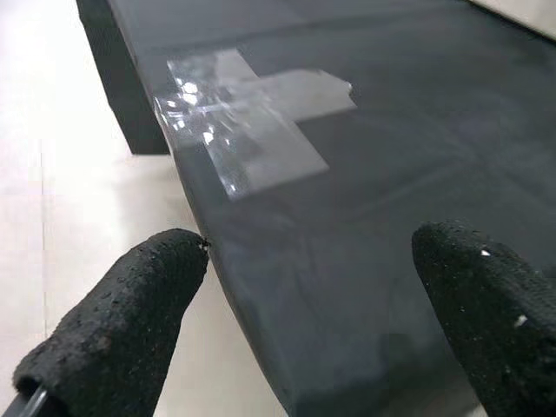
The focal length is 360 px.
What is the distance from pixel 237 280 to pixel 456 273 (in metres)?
0.087

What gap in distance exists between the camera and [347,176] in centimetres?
18.0

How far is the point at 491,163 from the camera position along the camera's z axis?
0.618ft

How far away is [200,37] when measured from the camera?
0.266 m

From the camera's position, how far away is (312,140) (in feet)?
0.649

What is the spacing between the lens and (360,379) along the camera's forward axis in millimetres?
121

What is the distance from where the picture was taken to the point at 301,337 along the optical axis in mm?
127

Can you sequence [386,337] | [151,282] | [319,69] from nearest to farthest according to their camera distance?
[151,282] < [386,337] < [319,69]

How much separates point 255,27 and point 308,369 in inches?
10.10

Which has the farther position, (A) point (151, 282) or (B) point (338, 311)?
(B) point (338, 311)

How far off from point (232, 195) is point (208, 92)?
3.54 inches

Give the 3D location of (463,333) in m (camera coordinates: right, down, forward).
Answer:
(0.040, 0.027, 0.076)

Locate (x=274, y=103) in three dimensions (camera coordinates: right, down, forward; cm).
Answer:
(-0.4, -6.5, 21.9)

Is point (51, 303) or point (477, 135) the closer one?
point (477, 135)

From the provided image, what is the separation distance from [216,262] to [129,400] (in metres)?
0.090

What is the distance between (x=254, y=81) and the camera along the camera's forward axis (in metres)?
0.233

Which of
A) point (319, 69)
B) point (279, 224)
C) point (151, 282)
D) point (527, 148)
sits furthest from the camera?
point (319, 69)

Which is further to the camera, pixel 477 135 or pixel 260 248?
pixel 477 135

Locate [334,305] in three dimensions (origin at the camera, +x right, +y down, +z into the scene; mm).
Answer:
(21, 38, 136)

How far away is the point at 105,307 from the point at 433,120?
0.206m

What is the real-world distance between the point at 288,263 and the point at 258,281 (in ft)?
0.049

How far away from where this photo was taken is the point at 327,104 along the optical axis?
219 millimetres

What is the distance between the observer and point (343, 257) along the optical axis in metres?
0.150
